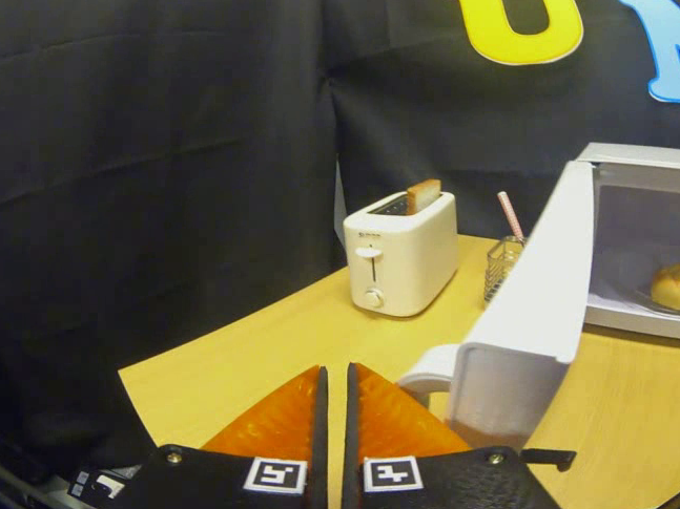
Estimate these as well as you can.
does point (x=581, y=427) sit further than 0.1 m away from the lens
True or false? True.
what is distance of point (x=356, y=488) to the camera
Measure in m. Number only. 0.066
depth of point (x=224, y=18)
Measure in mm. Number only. 649
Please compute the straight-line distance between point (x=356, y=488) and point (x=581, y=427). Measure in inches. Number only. 12.2
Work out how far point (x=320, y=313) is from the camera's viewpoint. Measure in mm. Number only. 558
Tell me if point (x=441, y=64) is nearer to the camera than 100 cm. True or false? True.
